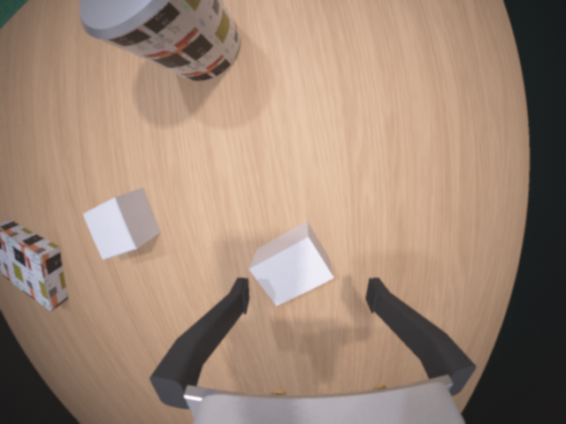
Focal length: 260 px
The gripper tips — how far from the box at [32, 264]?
roughly 0.339 meters
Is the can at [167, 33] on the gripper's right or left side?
left
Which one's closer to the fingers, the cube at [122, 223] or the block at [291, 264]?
the block
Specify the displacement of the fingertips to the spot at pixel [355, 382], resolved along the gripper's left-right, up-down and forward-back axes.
right: 0.074 meters, then down: 0.190 meters, then forward: 0.060 meters
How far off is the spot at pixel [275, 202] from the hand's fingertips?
roughly 0.085 meters
